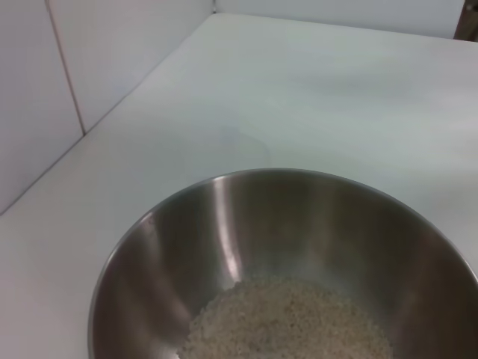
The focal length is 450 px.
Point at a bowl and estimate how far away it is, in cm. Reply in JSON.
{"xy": [283, 253], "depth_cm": 37.6}
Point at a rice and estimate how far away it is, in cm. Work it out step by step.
Location: (287, 321)
Edges: (196, 317), (370, 317)
Apparent size = 370 − 196 = 174 px
Physical size ≈ 12.9 cm
Depth = focal length × physical size ÷ apparent size = 450 × 12.9 ÷ 174 = 33.4 cm
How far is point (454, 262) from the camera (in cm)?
29.8
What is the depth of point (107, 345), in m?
0.271
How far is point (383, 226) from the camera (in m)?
0.343
